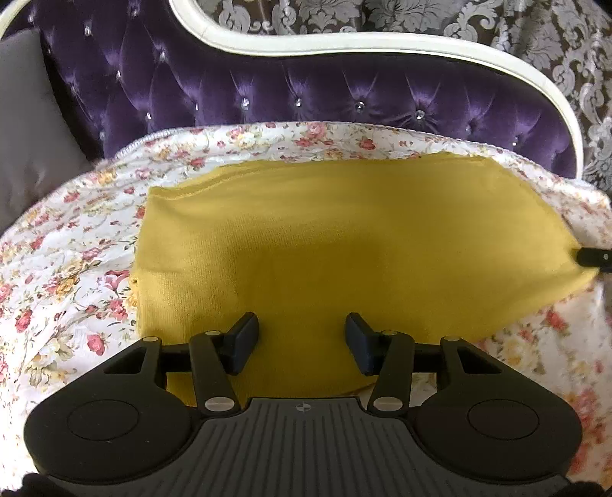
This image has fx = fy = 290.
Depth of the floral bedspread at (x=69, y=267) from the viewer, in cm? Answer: It's roughly 19.6 centimetres from the lens.
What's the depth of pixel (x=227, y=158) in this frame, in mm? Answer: Its depth is about 345 millimetres.
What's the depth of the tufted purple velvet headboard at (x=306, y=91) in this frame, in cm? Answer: Estimated at 40.8 centimetres.
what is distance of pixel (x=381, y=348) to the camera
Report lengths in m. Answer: The depth is 0.103 metres.
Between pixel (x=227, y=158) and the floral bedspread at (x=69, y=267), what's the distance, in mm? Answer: approx 233 millimetres
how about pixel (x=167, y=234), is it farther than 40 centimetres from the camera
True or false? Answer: False.
